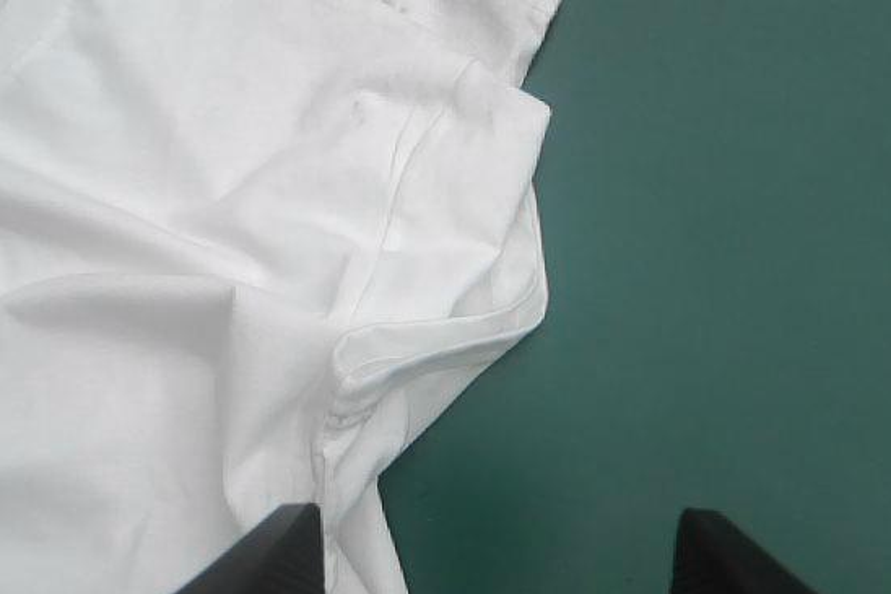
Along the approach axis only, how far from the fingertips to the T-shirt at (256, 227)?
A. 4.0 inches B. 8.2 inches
B
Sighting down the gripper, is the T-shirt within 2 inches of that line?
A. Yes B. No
B
